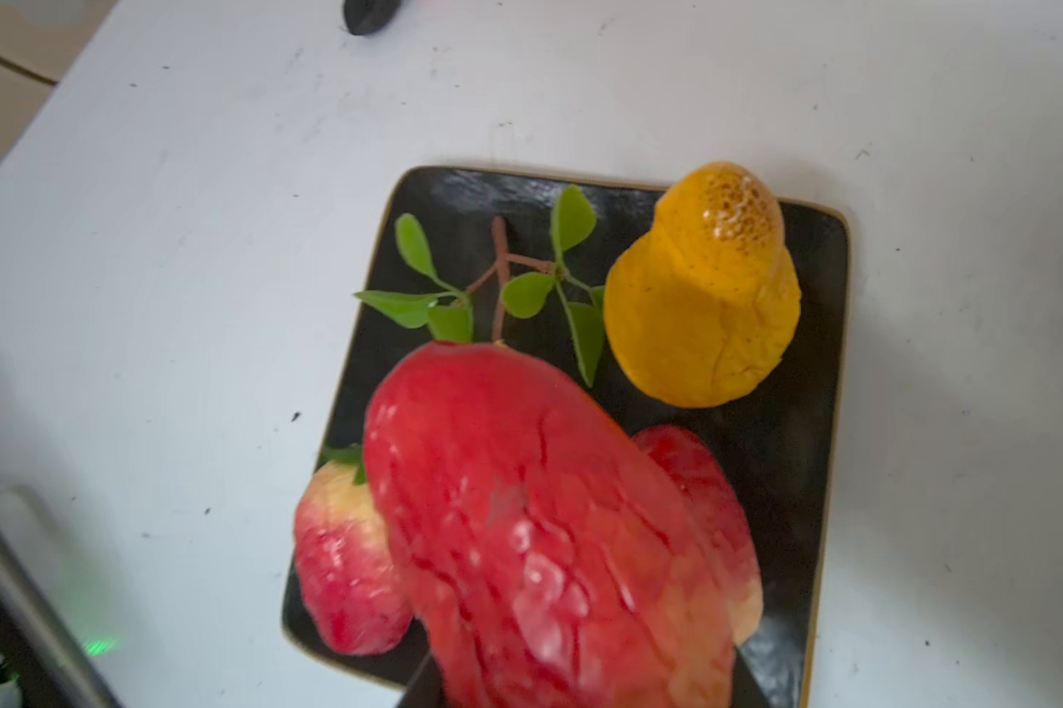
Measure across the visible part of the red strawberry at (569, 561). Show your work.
Real size: about 4.3 cm
Edges: (416, 615), (694, 518)
Size in the image = sqrt((694 - 416)^2 + (615 - 518)^2) = 294 px
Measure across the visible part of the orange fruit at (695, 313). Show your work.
Real size: about 7.1 cm
Edges: (642, 390), (776, 200)
Size in the image = sqrt((776 - 642)^2 + (390 - 200)^2) = 232 px
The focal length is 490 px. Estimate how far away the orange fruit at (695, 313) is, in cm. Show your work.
Distance = focal length * real size / size in the image = 490 * 7.1 / 232 = 15.0 cm
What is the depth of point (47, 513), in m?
0.26
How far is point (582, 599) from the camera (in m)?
0.06
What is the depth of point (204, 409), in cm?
25.1
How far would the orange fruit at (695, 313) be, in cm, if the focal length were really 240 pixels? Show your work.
Distance = focal length * real size / size in the image = 240 * 7.1 / 232 = 7.3 cm
